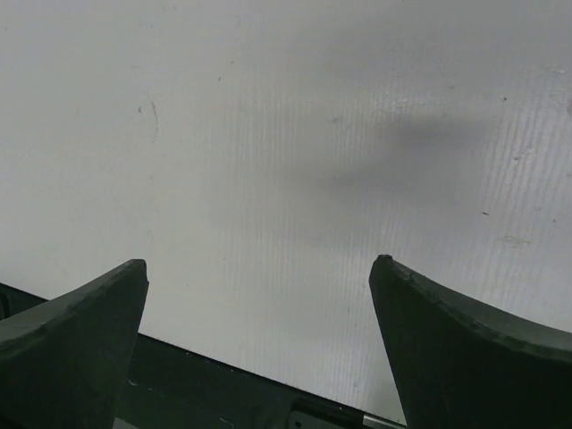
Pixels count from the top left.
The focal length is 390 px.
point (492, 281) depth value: 0.26 metres
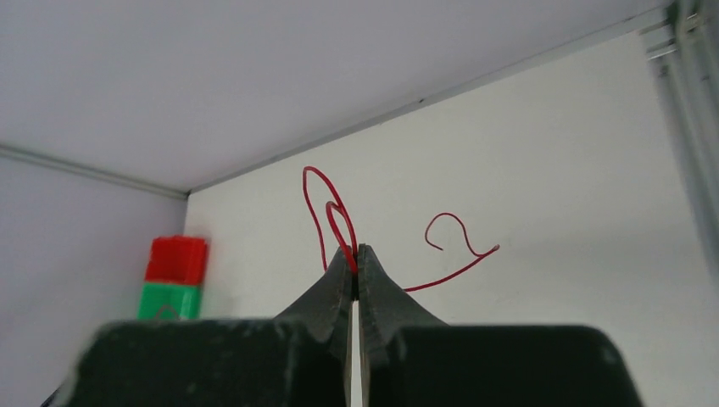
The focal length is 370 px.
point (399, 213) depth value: 0.62 metres
